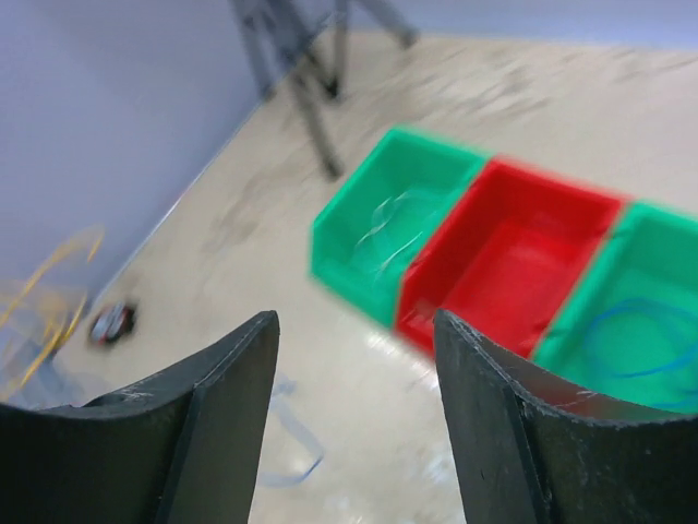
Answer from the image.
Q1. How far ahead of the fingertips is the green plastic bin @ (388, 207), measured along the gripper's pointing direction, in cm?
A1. approximately 28.6 cm

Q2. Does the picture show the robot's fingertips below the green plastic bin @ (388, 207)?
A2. yes

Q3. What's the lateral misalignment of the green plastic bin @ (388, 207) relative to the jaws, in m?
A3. right by 0.036 m

